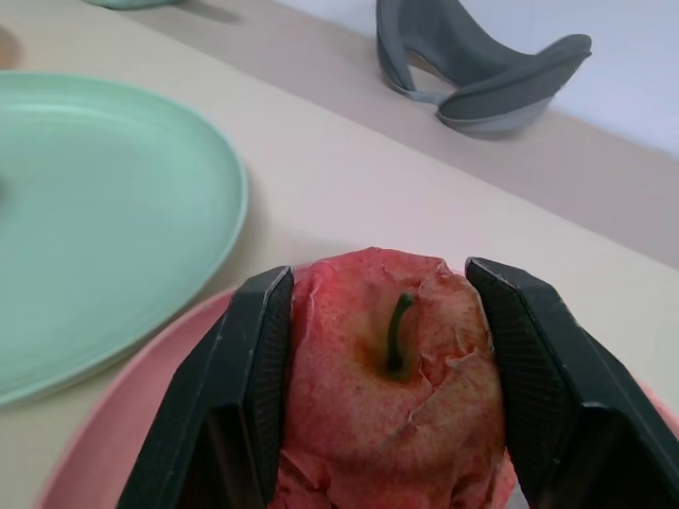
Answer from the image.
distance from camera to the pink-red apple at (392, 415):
0.071 m.
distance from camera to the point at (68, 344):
0.135 m.
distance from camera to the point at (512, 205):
0.265 m.
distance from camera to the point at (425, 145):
0.300 m.
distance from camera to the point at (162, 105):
0.237 m.
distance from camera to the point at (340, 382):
0.076 m.
